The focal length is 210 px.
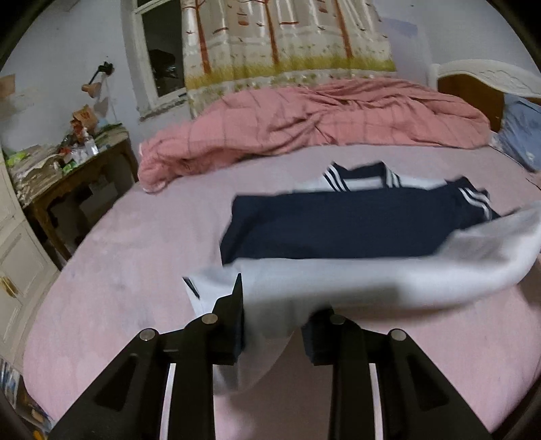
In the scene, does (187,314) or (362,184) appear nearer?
(187,314)

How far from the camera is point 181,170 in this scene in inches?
25.81

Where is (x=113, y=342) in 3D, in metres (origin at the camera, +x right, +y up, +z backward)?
(-0.214, -0.159, -0.192)

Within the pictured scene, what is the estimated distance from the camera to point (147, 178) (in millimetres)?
579

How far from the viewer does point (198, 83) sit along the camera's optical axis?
3.137 ft

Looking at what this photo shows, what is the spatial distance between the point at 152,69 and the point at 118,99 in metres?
0.344

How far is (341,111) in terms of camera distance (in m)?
0.666

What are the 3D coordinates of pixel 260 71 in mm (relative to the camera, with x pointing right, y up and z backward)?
(-51, 938, -1005)

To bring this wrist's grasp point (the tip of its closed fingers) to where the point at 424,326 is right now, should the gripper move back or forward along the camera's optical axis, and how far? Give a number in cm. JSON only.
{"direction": "forward", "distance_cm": 2.5}

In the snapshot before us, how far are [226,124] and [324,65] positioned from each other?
82.5 cm

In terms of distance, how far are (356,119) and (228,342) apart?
2.524 feet

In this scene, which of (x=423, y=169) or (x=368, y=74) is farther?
(x=368, y=74)

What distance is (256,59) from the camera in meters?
0.960

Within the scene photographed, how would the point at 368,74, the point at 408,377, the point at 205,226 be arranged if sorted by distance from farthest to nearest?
the point at 368,74, the point at 205,226, the point at 408,377

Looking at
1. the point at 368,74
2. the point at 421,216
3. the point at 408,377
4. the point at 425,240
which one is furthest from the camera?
the point at 368,74

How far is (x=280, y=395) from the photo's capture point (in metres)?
0.140

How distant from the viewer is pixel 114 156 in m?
1.049

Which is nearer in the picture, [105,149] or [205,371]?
[205,371]

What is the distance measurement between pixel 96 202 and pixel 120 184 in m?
0.258

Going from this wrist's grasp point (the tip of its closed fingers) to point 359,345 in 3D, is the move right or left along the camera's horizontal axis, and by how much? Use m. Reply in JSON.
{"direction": "right", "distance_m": 0.032}

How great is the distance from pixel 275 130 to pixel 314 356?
69.0 centimetres

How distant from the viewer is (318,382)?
5.70 inches

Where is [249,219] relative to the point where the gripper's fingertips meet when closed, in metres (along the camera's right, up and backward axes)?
(-0.027, 0.044, -0.161)

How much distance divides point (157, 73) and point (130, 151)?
64.3cm

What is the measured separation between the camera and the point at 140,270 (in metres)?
0.308

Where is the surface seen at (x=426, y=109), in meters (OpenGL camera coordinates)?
(0.669, 0.494, -0.586)

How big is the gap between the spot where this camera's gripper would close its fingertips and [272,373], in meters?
0.107
